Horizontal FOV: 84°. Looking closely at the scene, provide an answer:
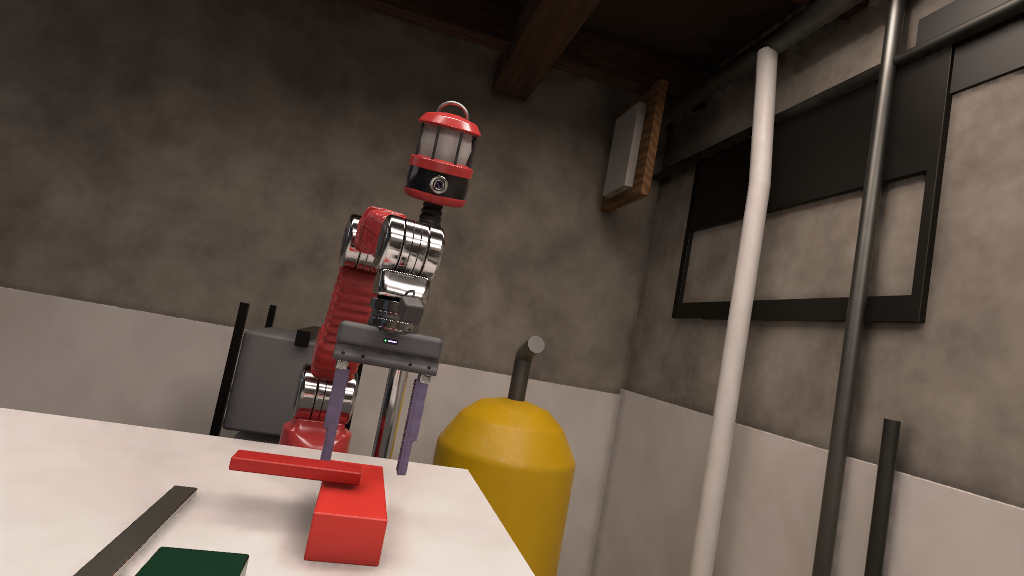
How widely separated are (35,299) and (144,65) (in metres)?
1.064

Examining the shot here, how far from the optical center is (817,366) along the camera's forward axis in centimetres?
171.4

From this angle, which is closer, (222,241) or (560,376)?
(222,241)

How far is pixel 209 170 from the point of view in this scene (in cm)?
246.9

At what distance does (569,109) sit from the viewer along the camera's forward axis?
2.893 meters

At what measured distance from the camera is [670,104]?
8.852 ft

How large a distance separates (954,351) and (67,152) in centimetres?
312.5

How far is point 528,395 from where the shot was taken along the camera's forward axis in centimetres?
275.4

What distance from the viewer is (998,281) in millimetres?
1266

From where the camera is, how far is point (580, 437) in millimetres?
2809

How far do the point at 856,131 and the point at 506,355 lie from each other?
1.692 meters

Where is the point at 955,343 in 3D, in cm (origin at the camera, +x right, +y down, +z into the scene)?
(104.0, 13.0, 133.0)

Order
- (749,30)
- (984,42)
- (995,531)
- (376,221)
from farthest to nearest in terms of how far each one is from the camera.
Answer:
1. (749,30)
2. (984,42)
3. (995,531)
4. (376,221)

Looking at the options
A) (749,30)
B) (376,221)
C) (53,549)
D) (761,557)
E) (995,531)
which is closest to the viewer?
(53,549)

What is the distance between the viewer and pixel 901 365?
1.450 m

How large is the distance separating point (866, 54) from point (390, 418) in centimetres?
180.4

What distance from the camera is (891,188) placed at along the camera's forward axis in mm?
1589

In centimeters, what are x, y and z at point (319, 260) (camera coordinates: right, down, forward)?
(-87.0, -12.4, 256.4)

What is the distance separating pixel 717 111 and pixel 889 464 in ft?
5.652

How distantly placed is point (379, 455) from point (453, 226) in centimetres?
151.8

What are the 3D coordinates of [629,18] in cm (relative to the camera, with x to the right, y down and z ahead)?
(50.3, -115.4, 242.8)

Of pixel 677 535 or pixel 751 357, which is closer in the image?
pixel 751 357

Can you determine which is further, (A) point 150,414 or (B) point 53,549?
(A) point 150,414
